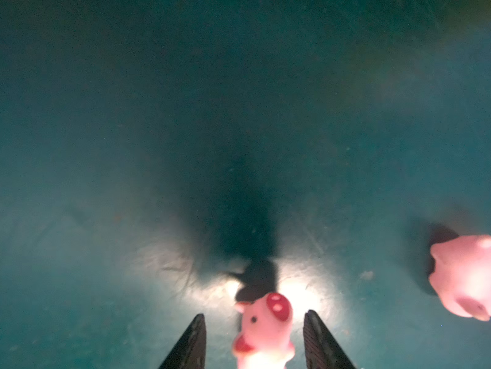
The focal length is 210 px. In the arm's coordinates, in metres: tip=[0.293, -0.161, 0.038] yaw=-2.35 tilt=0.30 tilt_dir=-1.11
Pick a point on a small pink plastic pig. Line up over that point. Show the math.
Small pink plastic pig: pixel (469, 278)
Where the gripper would land: (254, 317)
Gap right in the picture: about 0.114 m
Gap up in the picture: about 0.010 m
Picture right, in the arm's axes = (cos(yaw), sin(yaw)) = (cos(-2.35), sin(-2.35)) = (-0.703, -0.711)
Picture up, in the arm's axes = (-sin(yaw), cos(yaw)) = (0.711, -0.703)
Move = gap right * picture right + gap up * picture up = 0.114 * (-0.703, -0.711) + 0.010 * (0.711, -0.703) = (-0.073, -0.088) m
Target = tip + move = (0.293, -0.161) + (-0.073, -0.088) = (0.220, -0.249) m
Distance to move = sqrt((-0.073)^2 + (-0.088)^2) = 0.114 m
Already lined up (within 0.02 m)? 0.114 >= 0.02, so no
